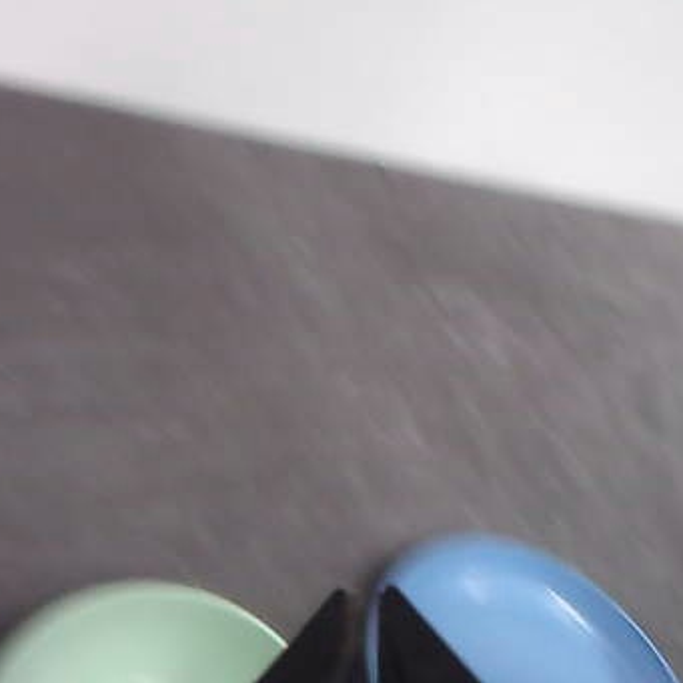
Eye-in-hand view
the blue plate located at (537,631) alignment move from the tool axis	Right 10 cm / down 24 cm.
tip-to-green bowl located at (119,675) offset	Left 10 cm / down 17 cm / forward 21 cm.
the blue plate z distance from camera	52 cm.
